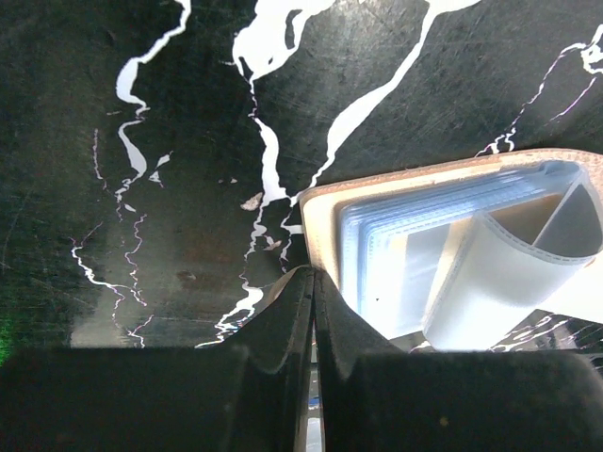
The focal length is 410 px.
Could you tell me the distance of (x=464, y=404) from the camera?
0.099ft

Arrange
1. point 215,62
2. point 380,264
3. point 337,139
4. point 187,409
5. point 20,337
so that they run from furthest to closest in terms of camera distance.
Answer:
point 20,337, point 380,264, point 337,139, point 215,62, point 187,409

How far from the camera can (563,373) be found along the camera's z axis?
1.23 inches

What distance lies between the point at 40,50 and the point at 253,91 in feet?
0.125

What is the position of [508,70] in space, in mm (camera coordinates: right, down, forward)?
(47, -35, 90)

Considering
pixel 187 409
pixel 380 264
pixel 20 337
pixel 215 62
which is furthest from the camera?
pixel 20 337

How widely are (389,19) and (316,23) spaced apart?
0.014 meters

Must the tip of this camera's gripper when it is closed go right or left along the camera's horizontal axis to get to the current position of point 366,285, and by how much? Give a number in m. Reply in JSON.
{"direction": "right", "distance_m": 0.018}

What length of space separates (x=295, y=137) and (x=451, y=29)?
0.040 m

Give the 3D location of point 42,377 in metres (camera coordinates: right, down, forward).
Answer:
(-0.020, 0.012, 0.033)

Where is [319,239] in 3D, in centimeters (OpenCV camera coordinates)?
(0.6, 0.4, 12.7)

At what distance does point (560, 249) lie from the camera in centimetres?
12.8

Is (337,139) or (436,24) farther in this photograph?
(337,139)

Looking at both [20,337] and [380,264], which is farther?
[20,337]

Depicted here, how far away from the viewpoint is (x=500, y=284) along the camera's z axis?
128mm

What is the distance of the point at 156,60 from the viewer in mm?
77

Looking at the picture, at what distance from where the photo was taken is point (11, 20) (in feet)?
0.222

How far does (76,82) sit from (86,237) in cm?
5.1

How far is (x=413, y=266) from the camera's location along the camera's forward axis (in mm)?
134

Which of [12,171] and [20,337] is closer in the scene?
[12,171]

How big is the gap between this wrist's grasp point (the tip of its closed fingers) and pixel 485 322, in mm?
68

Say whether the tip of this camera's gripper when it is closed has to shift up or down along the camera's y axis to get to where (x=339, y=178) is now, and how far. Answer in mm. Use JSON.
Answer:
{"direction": "up", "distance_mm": 32}

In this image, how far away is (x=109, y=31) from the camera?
7.1 cm

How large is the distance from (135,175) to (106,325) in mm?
87

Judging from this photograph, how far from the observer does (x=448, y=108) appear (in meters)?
0.097

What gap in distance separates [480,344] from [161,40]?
0.523 ft

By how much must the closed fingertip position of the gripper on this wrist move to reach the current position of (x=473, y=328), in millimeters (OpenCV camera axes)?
(63, 21, 6)
